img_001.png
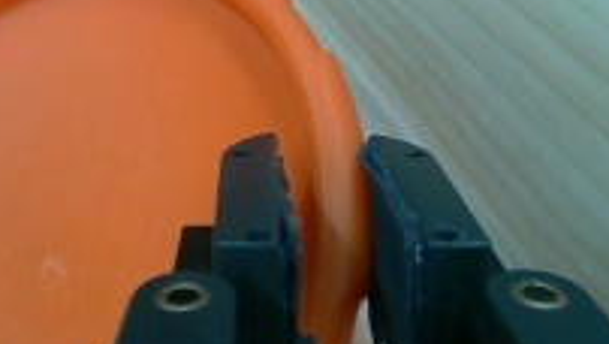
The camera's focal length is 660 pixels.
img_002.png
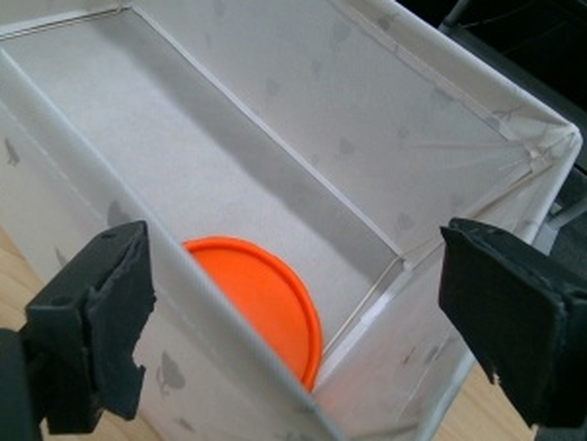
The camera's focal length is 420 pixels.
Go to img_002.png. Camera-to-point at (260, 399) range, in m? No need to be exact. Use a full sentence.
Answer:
Seen from the camera, the point at (260, 399) lies at a depth of 0.14 metres.
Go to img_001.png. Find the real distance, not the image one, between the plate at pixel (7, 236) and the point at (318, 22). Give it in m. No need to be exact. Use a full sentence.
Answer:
The point at (318, 22) lies at a distance from the plate at pixel (7, 236) of about 0.09 metres.
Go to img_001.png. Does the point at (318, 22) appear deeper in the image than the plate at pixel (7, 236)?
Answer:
Yes.
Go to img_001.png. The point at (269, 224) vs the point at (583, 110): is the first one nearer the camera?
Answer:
Yes.
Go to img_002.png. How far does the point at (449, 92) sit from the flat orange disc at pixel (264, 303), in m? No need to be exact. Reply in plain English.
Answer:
Straight-line distance, the flat orange disc at pixel (264, 303) to the point at (449, 92): 0.22 metres.
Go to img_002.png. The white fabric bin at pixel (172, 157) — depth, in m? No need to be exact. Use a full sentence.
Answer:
The camera sees the white fabric bin at pixel (172, 157) at a depth of 0.40 metres.
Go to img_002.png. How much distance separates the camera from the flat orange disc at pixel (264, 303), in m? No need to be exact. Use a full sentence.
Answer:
From the lens, the flat orange disc at pixel (264, 303) is about 0.34 metres away.
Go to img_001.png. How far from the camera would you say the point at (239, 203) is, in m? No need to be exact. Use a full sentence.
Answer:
The camera sees the point at (239, 203) at a depth of 0.08 metres.
